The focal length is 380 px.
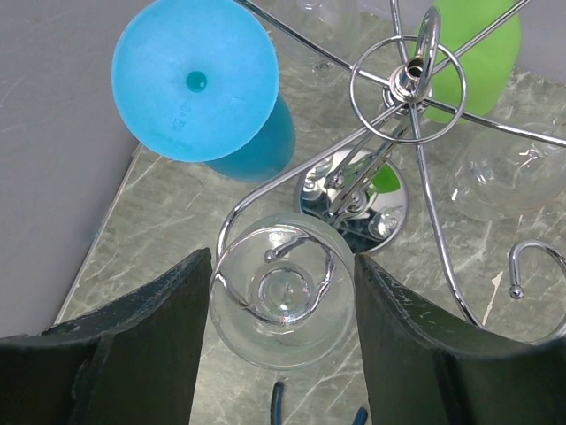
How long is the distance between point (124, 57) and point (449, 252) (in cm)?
43.7

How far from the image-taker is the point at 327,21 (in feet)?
0.913

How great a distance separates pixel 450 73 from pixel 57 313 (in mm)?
561

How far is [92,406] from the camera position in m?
0.062

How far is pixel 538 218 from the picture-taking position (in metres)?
0.478

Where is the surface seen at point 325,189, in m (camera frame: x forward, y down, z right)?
(0.483, -0.029, 0.053)

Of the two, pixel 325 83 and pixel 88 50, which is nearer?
pixel 88 50

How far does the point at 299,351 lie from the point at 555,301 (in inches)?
18.38

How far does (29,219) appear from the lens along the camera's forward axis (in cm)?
43.4

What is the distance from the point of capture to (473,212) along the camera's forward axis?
479mm

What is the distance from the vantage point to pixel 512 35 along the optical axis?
0.253m

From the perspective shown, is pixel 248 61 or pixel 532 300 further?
pixel 532 300

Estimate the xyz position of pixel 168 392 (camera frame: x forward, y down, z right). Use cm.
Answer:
(9.6, 4.5, -2.8)

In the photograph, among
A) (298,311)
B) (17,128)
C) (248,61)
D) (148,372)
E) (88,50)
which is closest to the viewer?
(148,372)

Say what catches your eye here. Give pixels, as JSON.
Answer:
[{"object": "clear wine glass", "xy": [280, 305]}, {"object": "chrome wine glass rack", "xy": [404, 84]}, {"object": "green glass", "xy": [479, 53]}, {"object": "blue glass", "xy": [192, 80]}]

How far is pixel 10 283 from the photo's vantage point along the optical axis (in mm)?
444

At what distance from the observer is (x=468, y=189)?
47.5cm

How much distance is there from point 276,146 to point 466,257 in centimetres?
33.3
